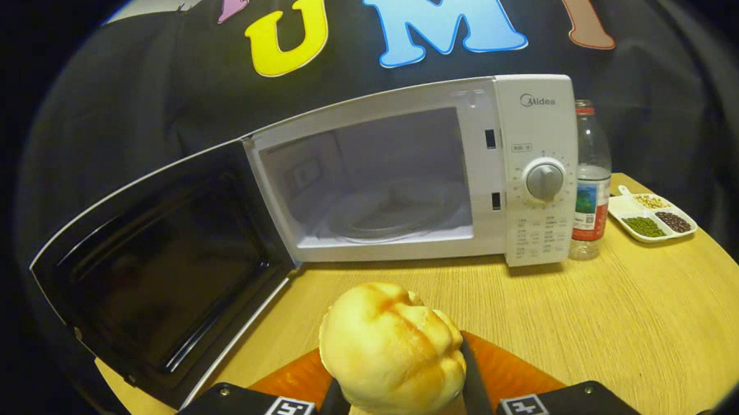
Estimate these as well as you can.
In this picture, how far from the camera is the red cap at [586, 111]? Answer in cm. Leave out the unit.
19.7
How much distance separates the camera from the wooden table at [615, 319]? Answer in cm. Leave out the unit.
15.4
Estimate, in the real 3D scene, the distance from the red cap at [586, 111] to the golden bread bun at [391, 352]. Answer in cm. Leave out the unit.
30.2
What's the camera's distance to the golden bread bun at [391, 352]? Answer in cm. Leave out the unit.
8.2
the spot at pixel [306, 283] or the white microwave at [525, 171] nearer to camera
white microwave at [525, 171]
